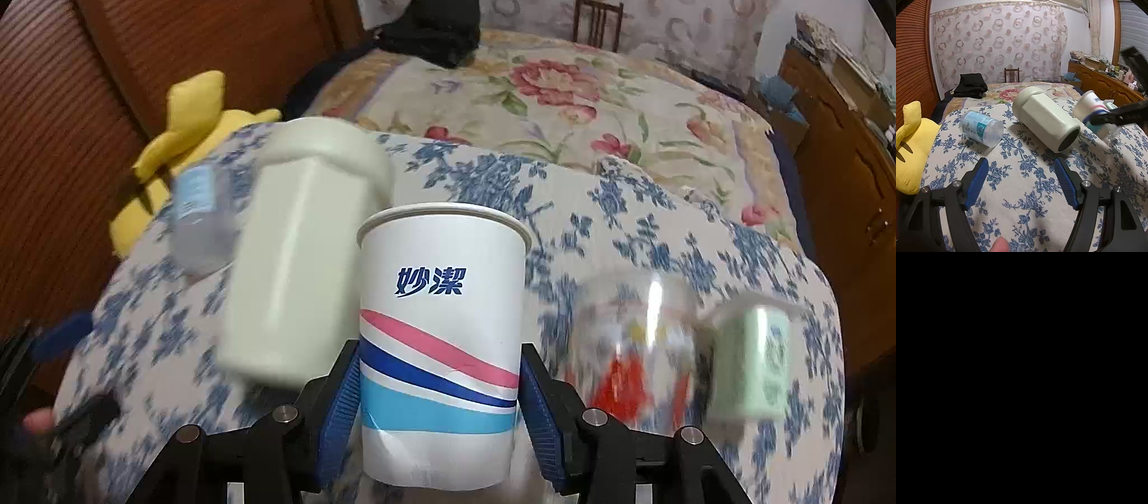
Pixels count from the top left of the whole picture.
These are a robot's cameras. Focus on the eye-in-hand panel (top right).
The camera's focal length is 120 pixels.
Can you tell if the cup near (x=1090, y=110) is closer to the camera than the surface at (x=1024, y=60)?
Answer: Yes.
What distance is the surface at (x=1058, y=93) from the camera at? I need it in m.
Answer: 1.123 metres.
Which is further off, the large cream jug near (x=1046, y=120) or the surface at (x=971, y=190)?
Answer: The large cream jug near (x=1046, y=120).
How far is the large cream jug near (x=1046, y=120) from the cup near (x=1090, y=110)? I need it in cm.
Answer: 8.8 centimetres.
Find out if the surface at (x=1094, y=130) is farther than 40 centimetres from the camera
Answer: No.
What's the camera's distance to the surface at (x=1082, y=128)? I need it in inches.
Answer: 11.1 inches.
